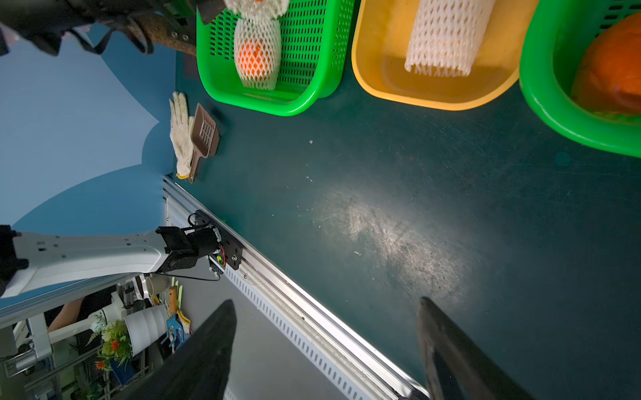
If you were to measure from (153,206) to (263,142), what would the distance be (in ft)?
1.842

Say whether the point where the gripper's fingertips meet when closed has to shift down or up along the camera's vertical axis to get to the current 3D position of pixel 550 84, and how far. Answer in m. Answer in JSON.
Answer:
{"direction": "up", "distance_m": 0.117}

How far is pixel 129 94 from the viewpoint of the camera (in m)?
0.598

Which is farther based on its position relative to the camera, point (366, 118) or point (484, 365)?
point (366, 118)

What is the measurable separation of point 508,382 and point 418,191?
0.851 feet

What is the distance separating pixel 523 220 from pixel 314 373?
448mm

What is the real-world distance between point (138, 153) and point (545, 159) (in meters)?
0.890

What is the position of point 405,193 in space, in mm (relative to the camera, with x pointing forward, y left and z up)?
(310, -117, -6)

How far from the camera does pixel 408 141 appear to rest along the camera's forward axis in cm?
30.0

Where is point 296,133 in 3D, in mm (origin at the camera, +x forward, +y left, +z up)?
(405, 43, 93)

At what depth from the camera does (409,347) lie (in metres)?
0.336

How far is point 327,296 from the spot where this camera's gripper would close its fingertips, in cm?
34.6

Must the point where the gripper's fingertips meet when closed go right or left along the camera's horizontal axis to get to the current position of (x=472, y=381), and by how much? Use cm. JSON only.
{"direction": "right", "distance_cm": 4.3}

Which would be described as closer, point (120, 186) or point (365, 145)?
point (365, 145)

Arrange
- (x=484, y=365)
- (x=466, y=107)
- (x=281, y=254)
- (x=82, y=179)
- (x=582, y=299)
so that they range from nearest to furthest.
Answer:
(x=484, y=365)
(x=466, y=107)
(x=582, y=299)
(x=281, y=254)
(x=82, y=179)

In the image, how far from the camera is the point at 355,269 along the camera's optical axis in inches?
14.66

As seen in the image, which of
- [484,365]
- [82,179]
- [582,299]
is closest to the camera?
[484,365]

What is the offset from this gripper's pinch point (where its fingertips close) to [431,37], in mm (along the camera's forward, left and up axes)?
(125, -108, 189)

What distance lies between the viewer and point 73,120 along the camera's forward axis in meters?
0.541

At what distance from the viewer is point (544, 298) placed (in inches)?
9.54

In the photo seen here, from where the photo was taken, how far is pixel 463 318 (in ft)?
0.947

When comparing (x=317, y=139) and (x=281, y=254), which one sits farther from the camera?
(x=281, y=254)

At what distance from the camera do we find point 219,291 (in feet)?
2.090

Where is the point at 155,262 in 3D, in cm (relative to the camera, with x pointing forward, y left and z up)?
(44.5, 32.7, -13.8)

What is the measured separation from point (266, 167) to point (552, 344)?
46.7cm

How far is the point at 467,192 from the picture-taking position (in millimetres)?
270

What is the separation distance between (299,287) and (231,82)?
15.01 inches
